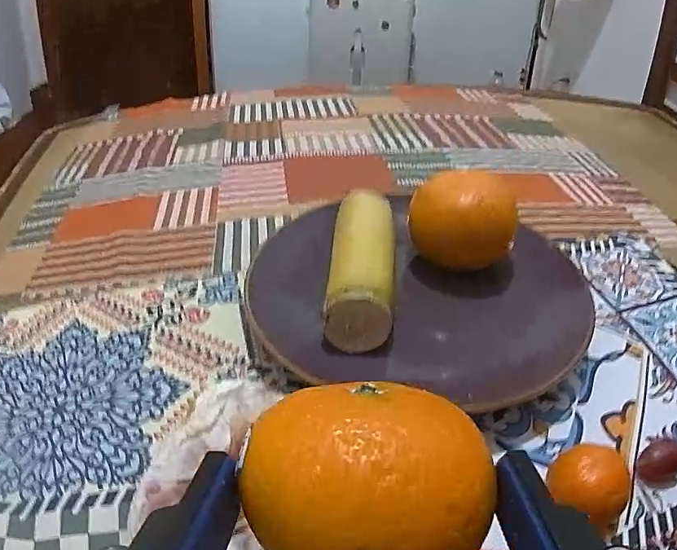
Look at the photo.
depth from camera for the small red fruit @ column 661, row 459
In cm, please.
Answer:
18.8 centimetres
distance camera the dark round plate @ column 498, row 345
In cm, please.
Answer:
25.5 centimetres
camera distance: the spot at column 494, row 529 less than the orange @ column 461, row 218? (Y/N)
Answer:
Y
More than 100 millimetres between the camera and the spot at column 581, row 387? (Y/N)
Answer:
Y
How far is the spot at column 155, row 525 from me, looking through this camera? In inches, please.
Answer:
3.2 inches
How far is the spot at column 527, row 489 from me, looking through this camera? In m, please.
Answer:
0.091 metres
